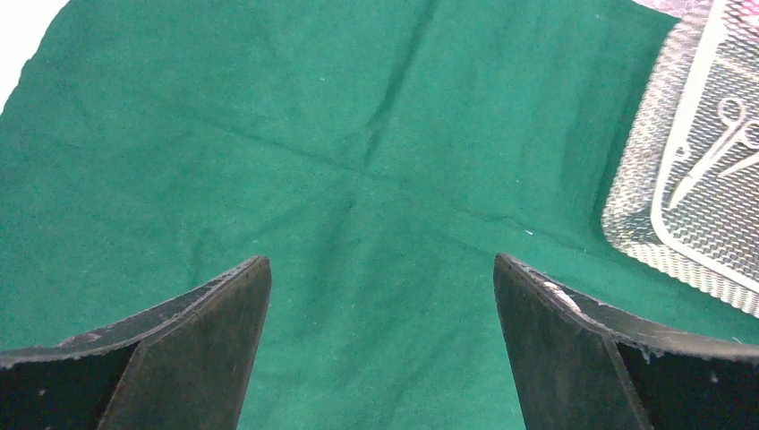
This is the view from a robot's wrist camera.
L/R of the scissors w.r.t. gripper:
right
